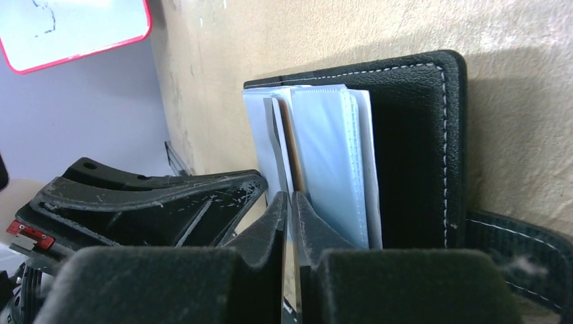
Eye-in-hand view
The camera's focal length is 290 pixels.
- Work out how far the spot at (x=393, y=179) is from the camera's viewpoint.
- 9.8 cm
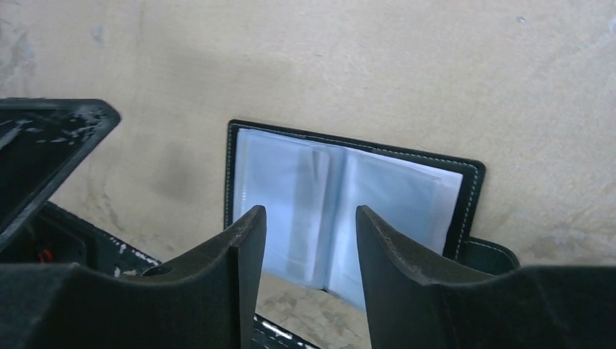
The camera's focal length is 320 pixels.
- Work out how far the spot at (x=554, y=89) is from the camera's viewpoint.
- 14.2 cm
